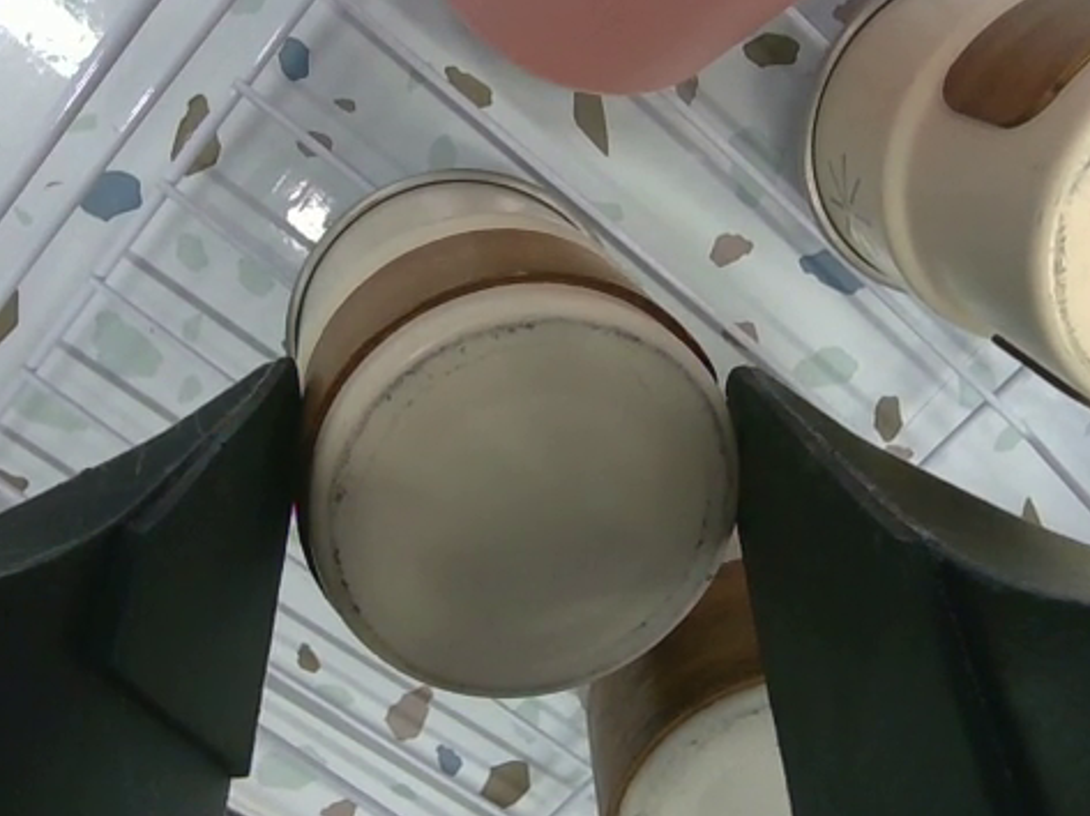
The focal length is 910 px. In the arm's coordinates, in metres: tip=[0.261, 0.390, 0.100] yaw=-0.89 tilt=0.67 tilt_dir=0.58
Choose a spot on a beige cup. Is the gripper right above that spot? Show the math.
Beige cup: pixel (515, 508)
Going straight down, the gripper lands at: (516, 390)
Error right in the picture ≈ -0.002 m
Error up in the picture ≈ -0.006 m
Picture right, in the arm's axes = (cos(yaw), sin(yaw)) = (cos(-0.89), sin(-0.89)) = (0.629, -0.777)
Picture up, in the arm's axes = (-sin(yaw), cos(yaw)) = (0.777, 0.629)
Move = error right × picture right + error up × picture up = -0.002 × (0.629, -0.777) + (-0.006) × (0.777, 0.629) = (-0.006, -0.002) m
Goal = tip + move = (0.261, 0.390) + (-0.006, -0.002) = (0.255, 0.388) m
Distance to move = √((-0.006)² + (-0.002)²) = 0.006 m
Lined up (within 0.02 m)? 0.006 < 0.02, so yes
